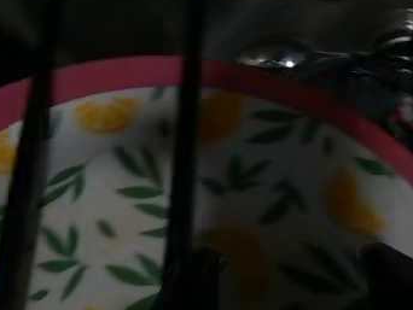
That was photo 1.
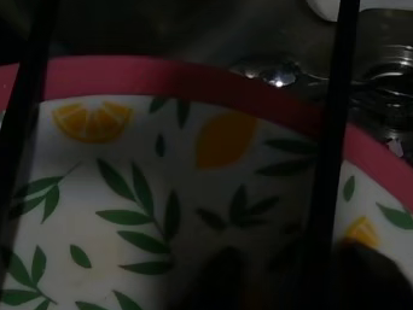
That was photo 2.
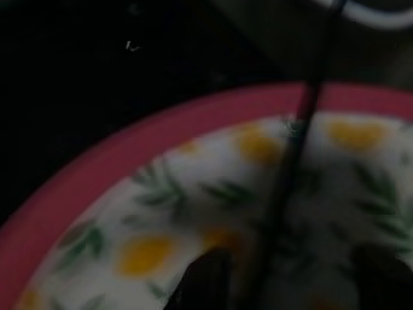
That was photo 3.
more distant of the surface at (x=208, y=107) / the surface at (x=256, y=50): The surface at (x=256, y=50)
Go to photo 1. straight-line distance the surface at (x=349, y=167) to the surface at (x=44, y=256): 9.2 centimeters
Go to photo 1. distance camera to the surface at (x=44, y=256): 14.4 centimeters
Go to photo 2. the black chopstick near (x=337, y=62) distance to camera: 11.1 centimeters
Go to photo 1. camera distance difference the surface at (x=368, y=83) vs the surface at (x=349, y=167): 29.1 centimeters
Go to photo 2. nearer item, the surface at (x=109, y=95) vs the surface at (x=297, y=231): The surface at (x=297, y=231)
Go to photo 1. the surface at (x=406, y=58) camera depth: 42.7 centimeters
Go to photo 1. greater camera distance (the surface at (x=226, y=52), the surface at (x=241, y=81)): The surface at (x=226, y=52)
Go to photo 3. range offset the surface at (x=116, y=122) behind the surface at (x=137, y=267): 5.4 centimeters
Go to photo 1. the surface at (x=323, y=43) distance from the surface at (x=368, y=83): 6.3 centimeters
